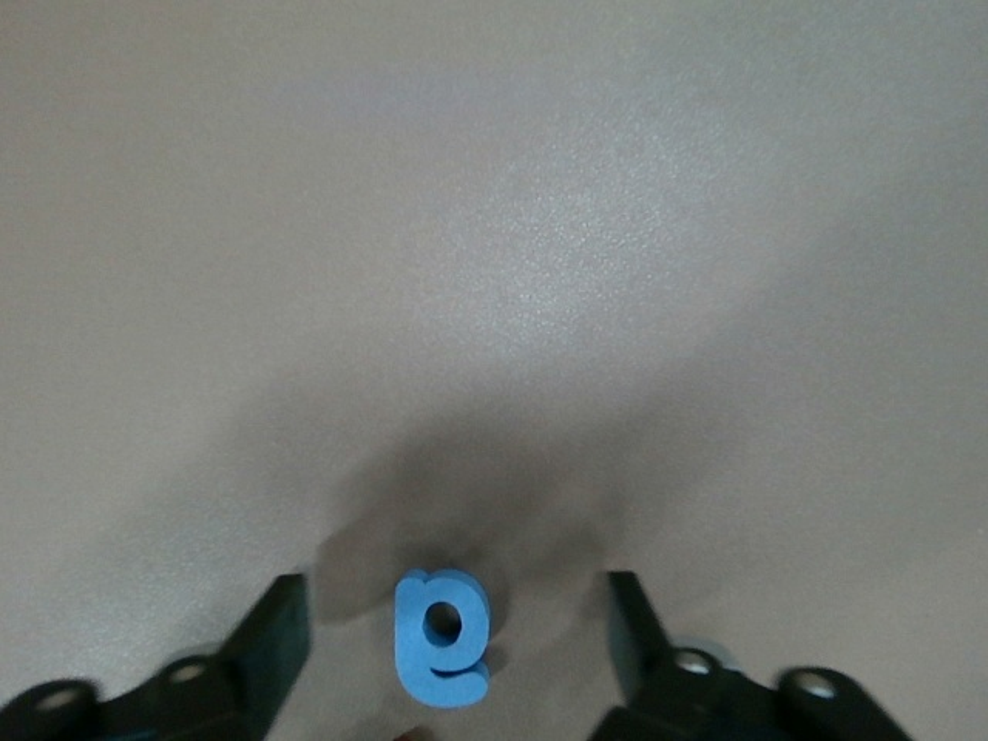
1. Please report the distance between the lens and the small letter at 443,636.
156 mm
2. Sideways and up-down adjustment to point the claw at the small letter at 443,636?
3 mm to the left and 8 mm down
